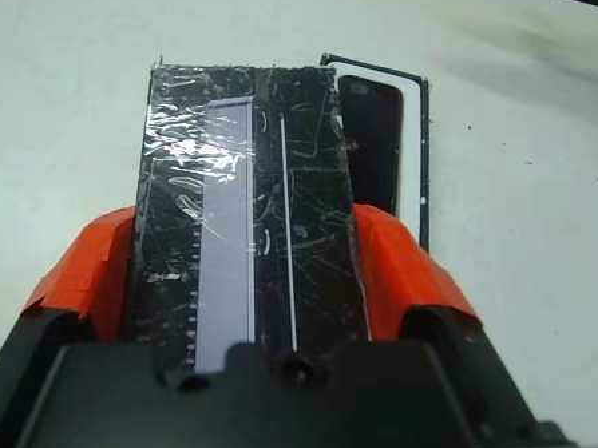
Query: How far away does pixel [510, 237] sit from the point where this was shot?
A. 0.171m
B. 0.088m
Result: A
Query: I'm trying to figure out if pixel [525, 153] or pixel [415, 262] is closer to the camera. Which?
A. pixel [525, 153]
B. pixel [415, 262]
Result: B
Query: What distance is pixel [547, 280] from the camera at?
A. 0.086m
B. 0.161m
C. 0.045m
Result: B
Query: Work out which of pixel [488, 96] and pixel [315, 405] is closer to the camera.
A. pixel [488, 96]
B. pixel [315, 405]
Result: B
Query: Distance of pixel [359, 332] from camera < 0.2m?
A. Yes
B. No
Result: A
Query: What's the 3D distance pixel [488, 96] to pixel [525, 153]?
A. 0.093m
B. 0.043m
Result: B
